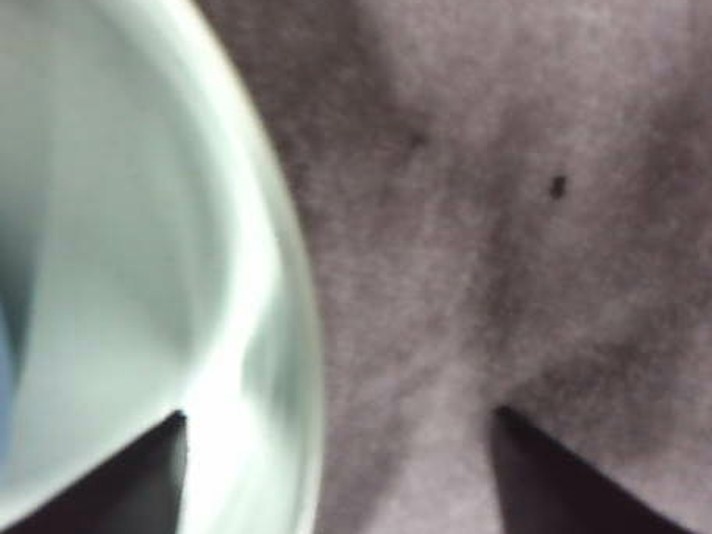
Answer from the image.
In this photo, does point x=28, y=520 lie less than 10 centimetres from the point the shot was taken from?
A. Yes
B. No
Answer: A
